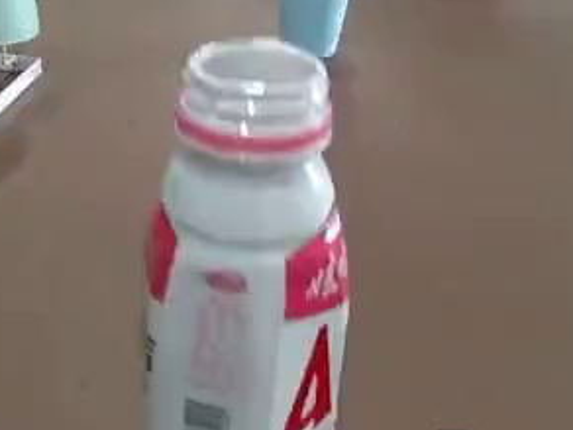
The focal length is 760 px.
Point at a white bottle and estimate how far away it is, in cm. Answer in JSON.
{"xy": [246, 246], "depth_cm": 19.5}
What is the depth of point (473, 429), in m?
0.355
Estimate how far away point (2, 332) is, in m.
0.391
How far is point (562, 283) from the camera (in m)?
0.462
